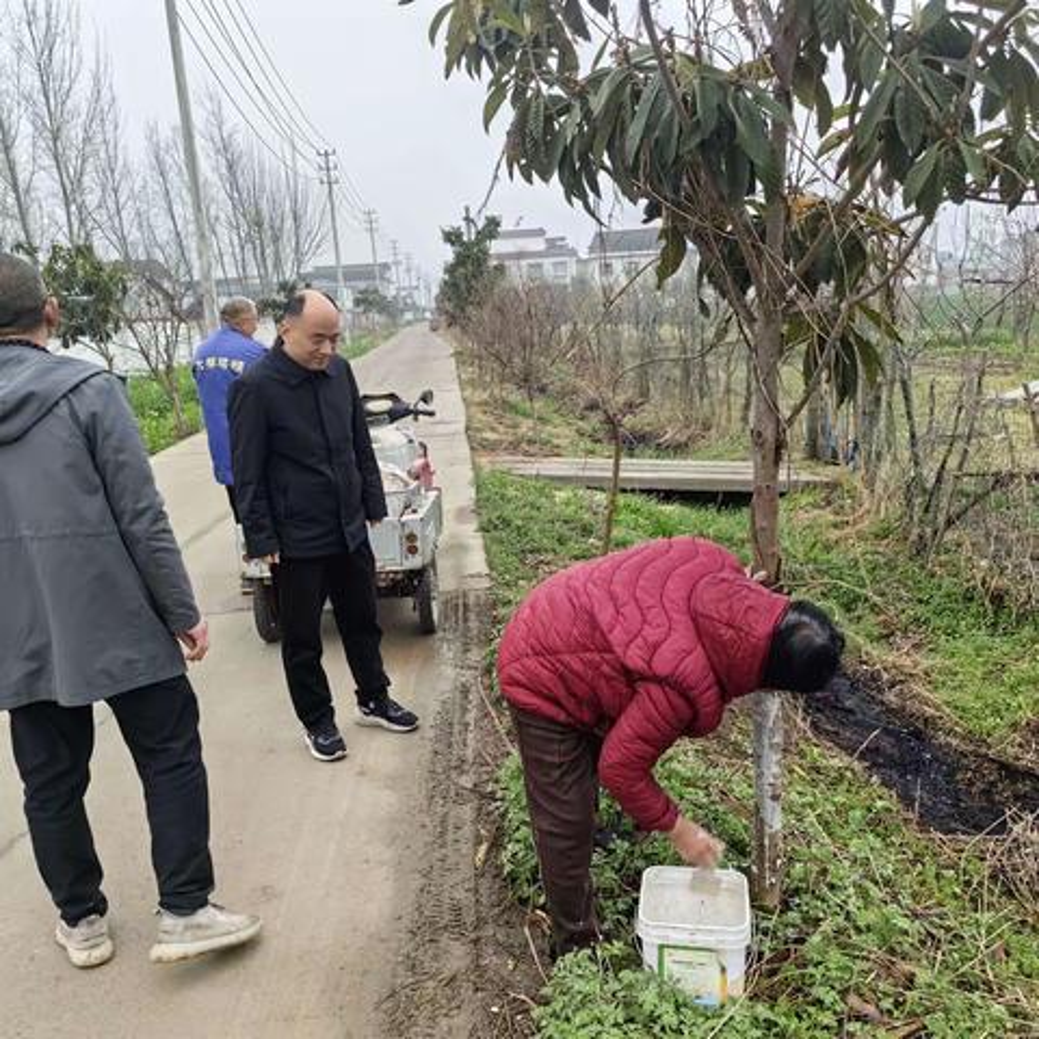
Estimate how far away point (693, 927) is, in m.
2.129
